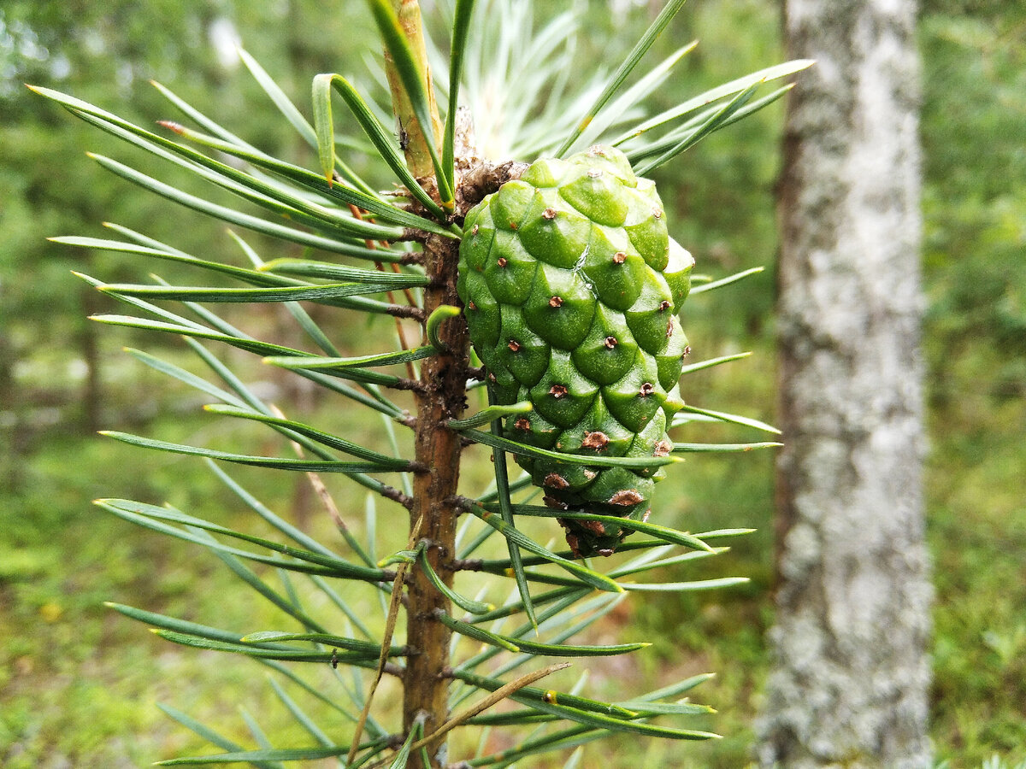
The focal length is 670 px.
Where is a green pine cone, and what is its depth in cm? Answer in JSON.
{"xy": [580, 327], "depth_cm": 6.8}
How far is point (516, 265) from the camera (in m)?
0.068
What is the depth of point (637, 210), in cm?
7.0
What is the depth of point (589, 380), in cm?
6.9
